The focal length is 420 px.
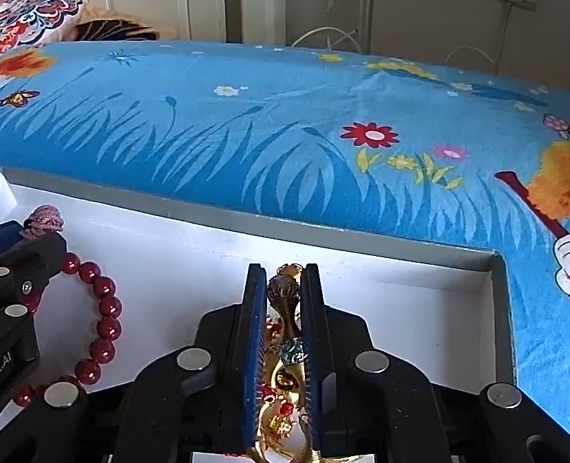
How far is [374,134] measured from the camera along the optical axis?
0.300m

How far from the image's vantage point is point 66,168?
0.904 feet

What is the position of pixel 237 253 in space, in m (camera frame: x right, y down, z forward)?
(-0.023, 0.011, 0.209)

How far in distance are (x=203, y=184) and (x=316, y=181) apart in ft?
0.233

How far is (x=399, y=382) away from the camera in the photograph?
0.227 ft

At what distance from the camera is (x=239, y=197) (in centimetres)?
25.4

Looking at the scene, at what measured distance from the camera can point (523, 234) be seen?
9.00 inches

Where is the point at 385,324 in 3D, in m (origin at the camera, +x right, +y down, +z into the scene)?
(0.046, 0.043, 0.188)

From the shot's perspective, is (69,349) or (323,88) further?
(323,88)

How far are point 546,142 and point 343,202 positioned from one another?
19.1cm

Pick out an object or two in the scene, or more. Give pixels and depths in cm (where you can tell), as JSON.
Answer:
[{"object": "shallow white box", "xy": [417, 256], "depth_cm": 19.0}, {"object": "ornate gold bangle", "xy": [285, 382]}, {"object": "dark red bead bracelet", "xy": [105, 311]}]

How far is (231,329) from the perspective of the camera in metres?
0.091

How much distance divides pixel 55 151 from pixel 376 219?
0.241m

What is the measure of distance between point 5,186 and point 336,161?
220 millimetres

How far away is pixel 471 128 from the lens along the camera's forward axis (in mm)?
305

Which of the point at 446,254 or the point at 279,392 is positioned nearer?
the point at 279,392

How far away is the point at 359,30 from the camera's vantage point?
0.609 meters
